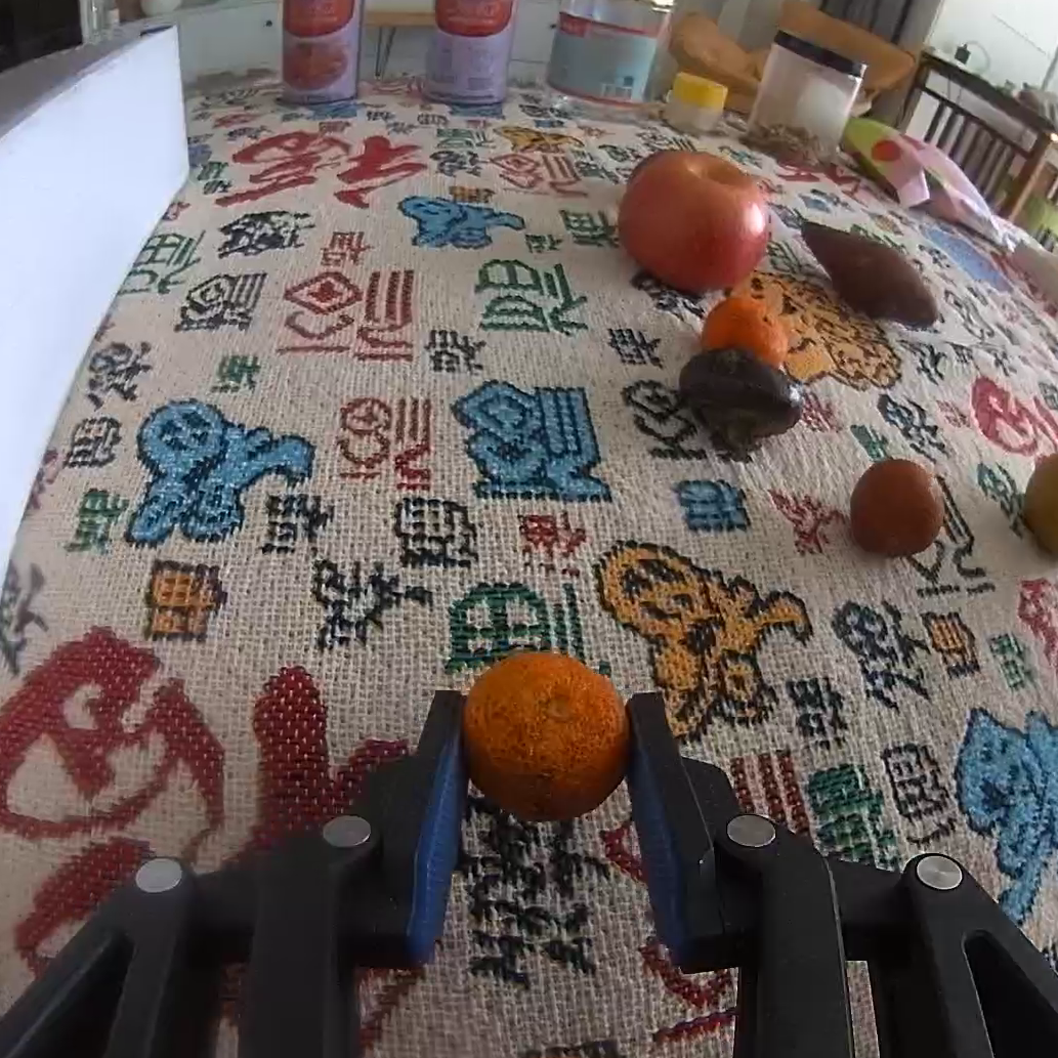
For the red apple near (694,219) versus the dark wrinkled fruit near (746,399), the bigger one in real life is the red apple.
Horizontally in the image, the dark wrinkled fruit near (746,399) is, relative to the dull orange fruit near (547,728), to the right.
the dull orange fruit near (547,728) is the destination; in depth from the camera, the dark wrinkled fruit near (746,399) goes closer
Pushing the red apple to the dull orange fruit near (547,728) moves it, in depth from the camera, closer
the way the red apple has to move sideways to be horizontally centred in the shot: left.
